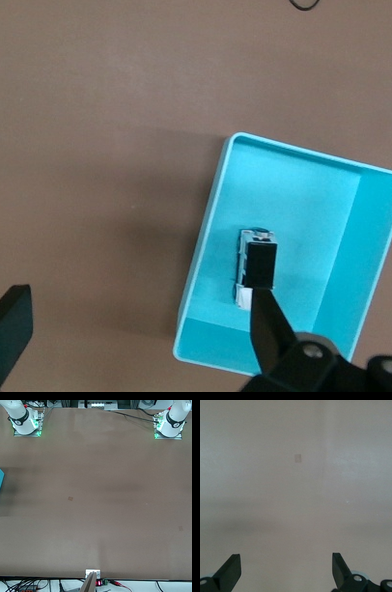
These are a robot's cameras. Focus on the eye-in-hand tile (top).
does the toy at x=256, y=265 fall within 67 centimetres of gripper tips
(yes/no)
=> yes
